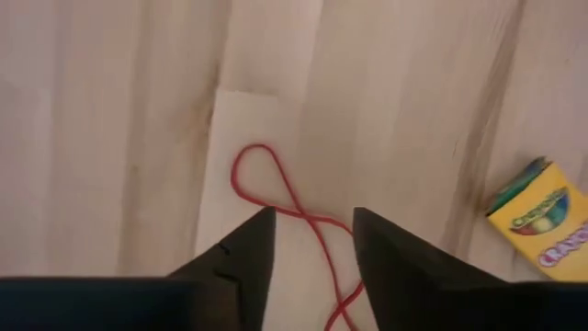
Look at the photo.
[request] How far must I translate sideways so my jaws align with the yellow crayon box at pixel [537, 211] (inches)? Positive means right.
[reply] 4
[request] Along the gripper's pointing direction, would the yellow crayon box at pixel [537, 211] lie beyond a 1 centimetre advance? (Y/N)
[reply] Y
